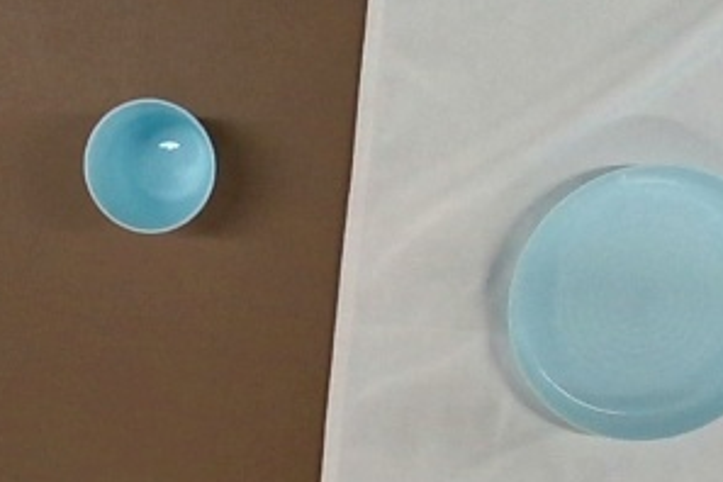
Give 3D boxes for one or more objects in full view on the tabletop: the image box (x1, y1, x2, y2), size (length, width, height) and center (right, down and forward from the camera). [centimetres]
light blue cup: [83, 97, 217, 234], [8.1, 7.8, 2.9], [-13.4, -4.7, 60.5] cm

